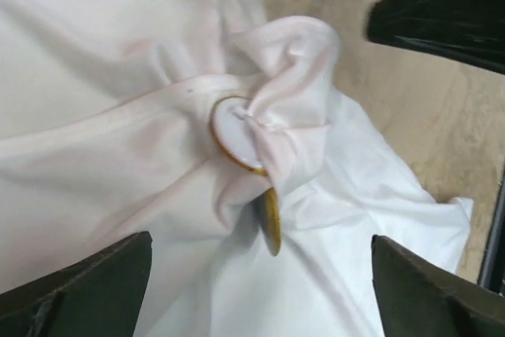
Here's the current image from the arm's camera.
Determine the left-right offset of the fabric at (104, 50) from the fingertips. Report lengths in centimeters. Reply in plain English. I need to move sideways to line up with the fabric, and the move is 6.5 centimetres left.
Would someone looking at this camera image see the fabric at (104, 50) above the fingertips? Yes.
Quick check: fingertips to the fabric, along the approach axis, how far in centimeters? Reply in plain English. Along the tool axis, the fabric sits beyond the tool tip by 6.5 centimetres.
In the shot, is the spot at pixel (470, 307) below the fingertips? Yes.
